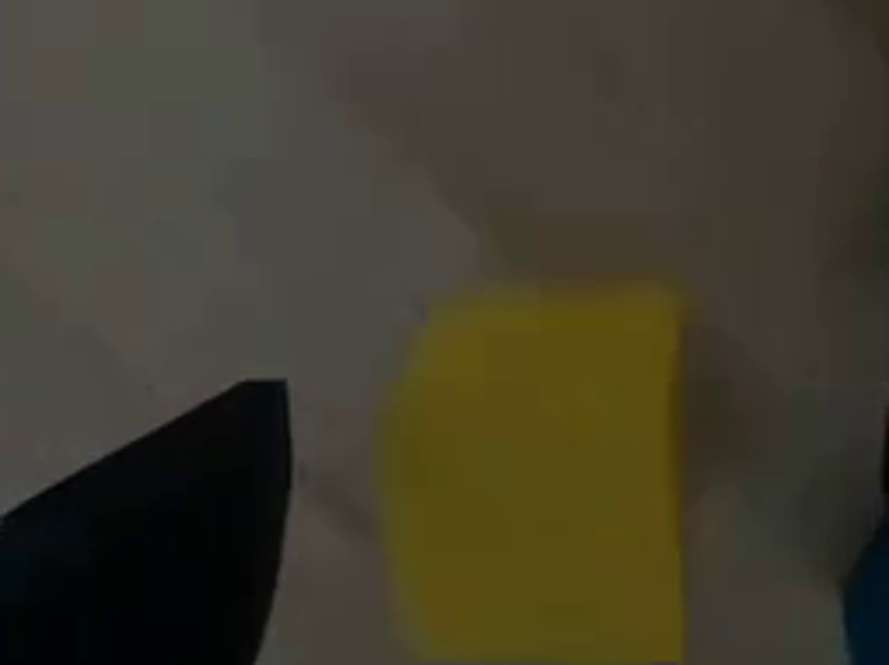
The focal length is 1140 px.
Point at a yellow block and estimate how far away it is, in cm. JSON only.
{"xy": [540, 467], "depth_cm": 11.7}
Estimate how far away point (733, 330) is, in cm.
13.9
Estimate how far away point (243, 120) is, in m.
0.14
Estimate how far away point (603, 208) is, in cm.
13.6
